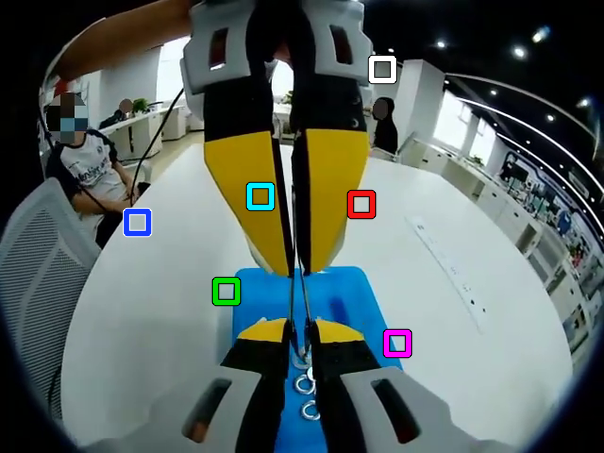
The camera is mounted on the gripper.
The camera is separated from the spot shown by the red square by 16.2 in.
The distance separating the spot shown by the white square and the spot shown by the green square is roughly 198.3 in.
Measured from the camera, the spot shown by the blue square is 10.0 in away.
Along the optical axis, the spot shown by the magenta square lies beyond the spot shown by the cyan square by 4.8 in.
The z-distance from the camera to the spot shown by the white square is 122.4 in.
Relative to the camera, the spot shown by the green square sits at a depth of 8.0 in.
